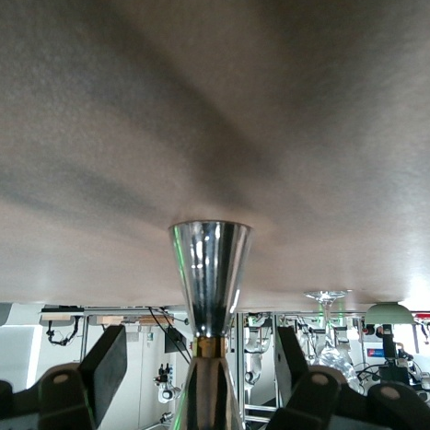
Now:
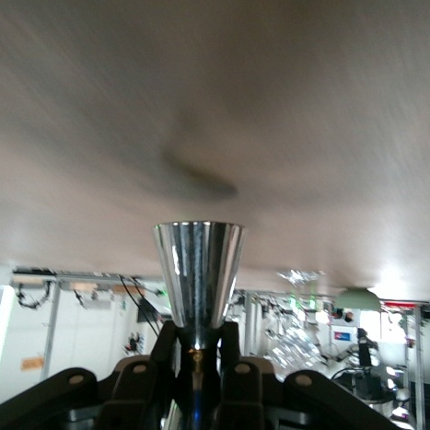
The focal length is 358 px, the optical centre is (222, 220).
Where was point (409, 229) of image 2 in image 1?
[429, 247]
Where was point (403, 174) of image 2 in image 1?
[415, 206]
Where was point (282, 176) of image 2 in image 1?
[305, 215]
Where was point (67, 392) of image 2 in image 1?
on the gripper
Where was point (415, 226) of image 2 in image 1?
out of view
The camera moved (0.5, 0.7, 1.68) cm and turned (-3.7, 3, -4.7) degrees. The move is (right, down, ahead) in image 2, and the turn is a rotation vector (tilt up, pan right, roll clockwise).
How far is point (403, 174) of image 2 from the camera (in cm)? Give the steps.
Match in image 1: (415, 206)
Lens distortion: small
With the camera's turn undone = (415, 206) rotated by (3.7, -3, 4.7) degrees = (393, 198)
Disparity in y = 198 - 174 = 24 px
Pixels from centre = 198 - 220 = -22 px
Depth = (focal length * move down - pixels from centre * move ahead) / disparity = (358 * 0.7 - (-22) * 1.68) / 24 = (250.6 - (-36.96)) / 24 = 287.56 / 24 = 12.0 cm
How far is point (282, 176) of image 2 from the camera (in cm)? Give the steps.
Match in image 1: (305, 215)
Lens distortion: small
With the camera's turn undone = (305, 215) rotated by (3.7, -3, 4.7) degrees = (287, 198)
Disparity in y = 198 - 176 = 22 px
Pixels from centre = 198 - 220 = -22 px
Depth = (focal length * move down - pixels from centre * move ahead) / disparity = (358 * 0.7 - (-22) * 1.68) / 22 = (250.6 - (-36.96)) / 22 = 287.56 / 22 = 13.1 cm
